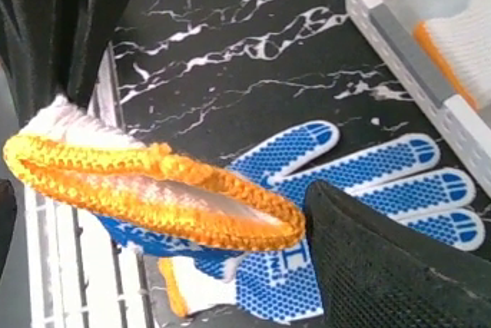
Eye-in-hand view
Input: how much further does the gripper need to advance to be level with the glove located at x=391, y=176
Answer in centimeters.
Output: 14.6
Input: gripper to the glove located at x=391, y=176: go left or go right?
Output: right
